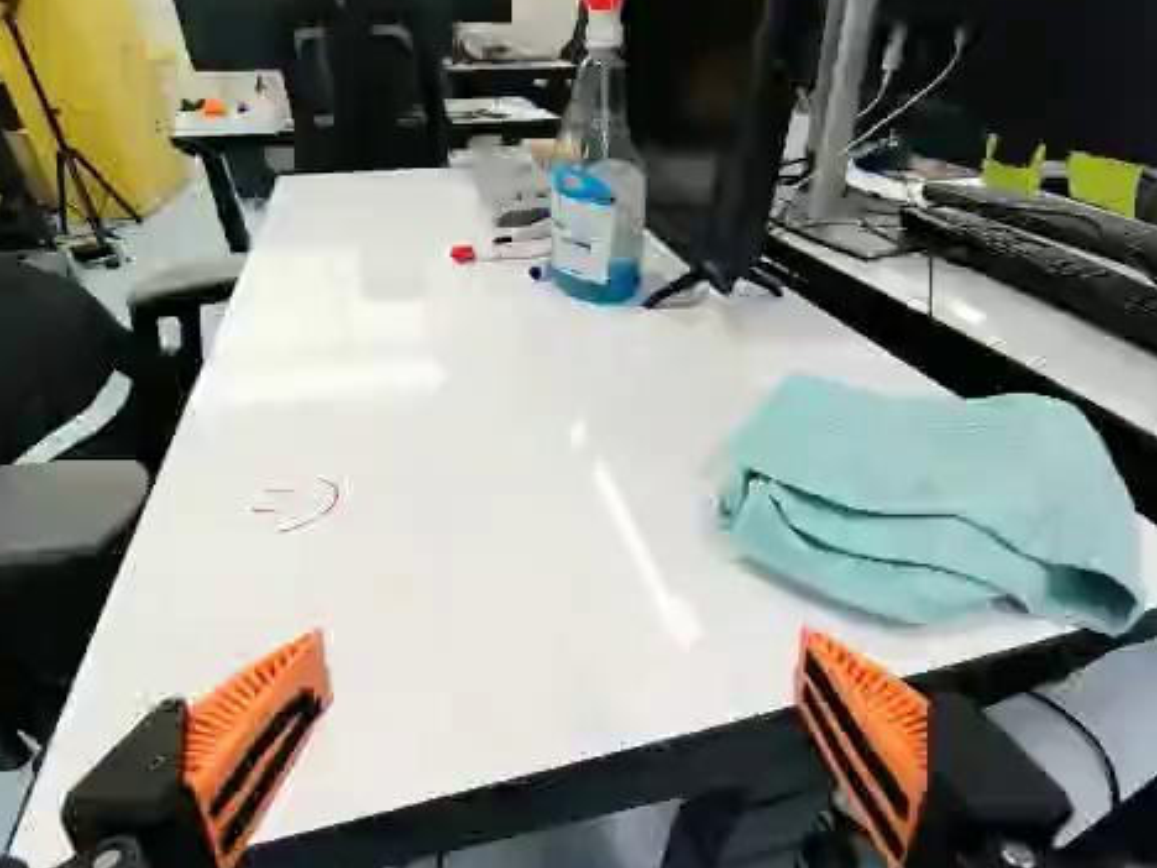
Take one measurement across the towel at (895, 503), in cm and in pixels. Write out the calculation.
Actual size ~ 22.5 cm
Endpoints: (721, 490), (1137, 523)
Apparent size = sqrt((1137 - 721)**2 + (523 - 490)**2) = 417 px
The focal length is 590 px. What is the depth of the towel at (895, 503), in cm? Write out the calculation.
Distance from the camera = focal length * actual size / apparent size = 590 * 22.5 / 417 = 31.8 cm
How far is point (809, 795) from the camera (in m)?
0.416
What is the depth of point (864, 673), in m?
0.148
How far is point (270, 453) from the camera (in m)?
0.406
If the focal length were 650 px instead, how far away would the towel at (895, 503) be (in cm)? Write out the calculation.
Distance from the camera = focal length * actual size / apparent size = 650 * 22.5 / 417 = 35.1 cm
